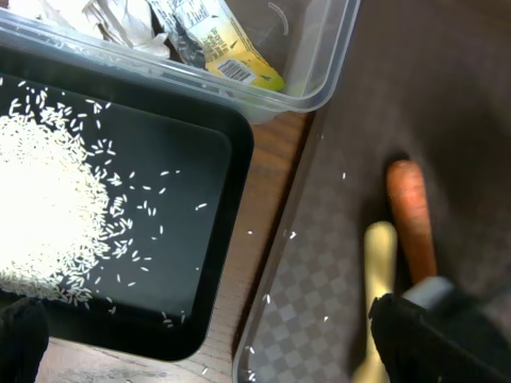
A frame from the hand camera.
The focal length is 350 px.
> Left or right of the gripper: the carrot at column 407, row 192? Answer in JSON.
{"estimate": "right"}
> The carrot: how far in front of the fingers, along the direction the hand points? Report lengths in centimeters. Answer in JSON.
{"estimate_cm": 18.7}
